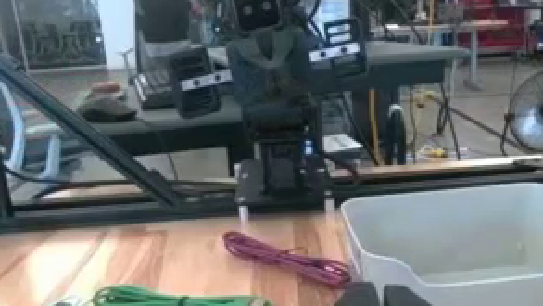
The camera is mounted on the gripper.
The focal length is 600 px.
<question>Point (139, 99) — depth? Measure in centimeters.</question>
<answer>It's roughly 118.4cm from the lens.</answer>
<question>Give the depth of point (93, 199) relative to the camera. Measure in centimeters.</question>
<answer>It's about 80.2cm away.</answer>
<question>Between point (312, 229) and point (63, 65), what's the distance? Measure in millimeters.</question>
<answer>Approximately 3935mm.</answer>
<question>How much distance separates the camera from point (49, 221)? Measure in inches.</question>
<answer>About 30.0in.</answer>
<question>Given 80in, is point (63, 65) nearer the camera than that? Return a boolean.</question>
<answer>false</answer>
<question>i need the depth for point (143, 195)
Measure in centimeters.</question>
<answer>It's 78.9cm away.</answer>
